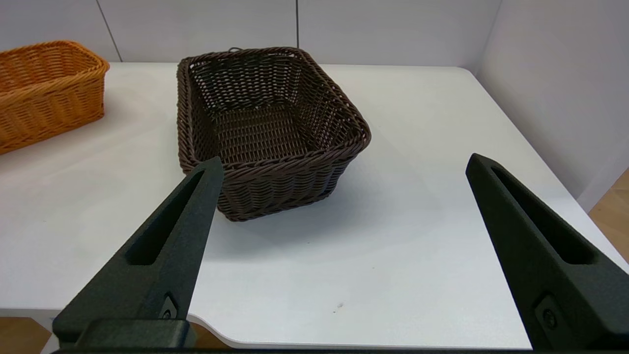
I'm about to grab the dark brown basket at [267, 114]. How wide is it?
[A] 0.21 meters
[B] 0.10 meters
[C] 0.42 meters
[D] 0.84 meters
[A]
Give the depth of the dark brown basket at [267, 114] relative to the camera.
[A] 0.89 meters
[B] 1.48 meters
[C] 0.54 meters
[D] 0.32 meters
[C]
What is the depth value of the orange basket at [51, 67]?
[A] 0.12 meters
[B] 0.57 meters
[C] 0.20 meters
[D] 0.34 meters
[B]
